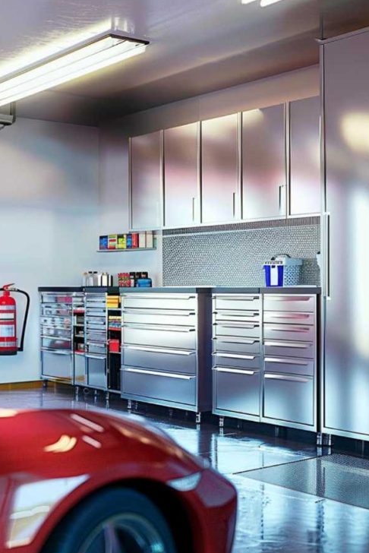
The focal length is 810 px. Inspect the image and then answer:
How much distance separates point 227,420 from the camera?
678 cm

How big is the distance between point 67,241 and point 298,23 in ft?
14.7

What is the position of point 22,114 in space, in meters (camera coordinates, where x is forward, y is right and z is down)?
(9.21, -1.86, -1.86)

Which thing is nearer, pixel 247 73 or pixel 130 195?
pixel 247 73

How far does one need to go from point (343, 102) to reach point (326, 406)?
2106 millimetres

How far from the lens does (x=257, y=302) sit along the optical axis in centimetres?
634

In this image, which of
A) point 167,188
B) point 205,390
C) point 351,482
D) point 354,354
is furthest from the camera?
point 167,188

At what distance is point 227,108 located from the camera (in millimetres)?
8009

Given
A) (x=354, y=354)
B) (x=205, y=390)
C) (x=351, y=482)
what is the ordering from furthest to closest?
(x=205, y=390)
(x=354, y=354)
(x=351, y=482)

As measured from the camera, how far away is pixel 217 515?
2.07m

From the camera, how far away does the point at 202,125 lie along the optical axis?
778 centimetres

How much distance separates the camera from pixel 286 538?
351 cm

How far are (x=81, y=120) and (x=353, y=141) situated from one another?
4.78m

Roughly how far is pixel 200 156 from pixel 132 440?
19.9ft

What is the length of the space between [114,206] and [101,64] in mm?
2847

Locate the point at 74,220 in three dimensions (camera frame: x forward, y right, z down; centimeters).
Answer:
(970, -133, -67)

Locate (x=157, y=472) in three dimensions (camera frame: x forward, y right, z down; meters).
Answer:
(1.94, -0.06, 0.47)

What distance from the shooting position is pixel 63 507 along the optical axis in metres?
1.71

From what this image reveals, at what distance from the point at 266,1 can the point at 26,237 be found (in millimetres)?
4854

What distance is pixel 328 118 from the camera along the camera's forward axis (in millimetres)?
5694

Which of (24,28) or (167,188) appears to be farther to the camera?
(167,188)

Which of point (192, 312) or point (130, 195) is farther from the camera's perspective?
point (130, 195)

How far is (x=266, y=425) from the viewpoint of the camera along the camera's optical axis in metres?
6.47
